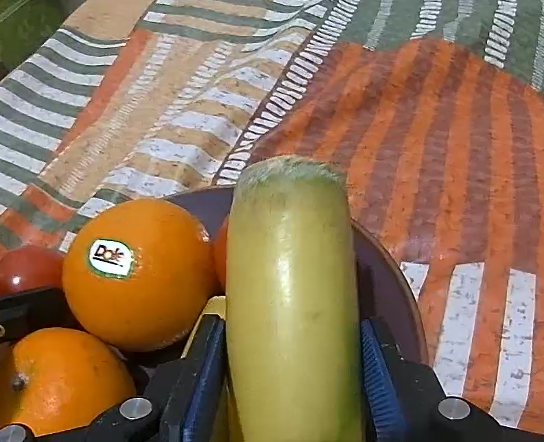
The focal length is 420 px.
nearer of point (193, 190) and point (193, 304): point (193, 304)
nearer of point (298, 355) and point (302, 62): point (298, 355)
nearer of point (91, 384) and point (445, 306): point (91, 384)
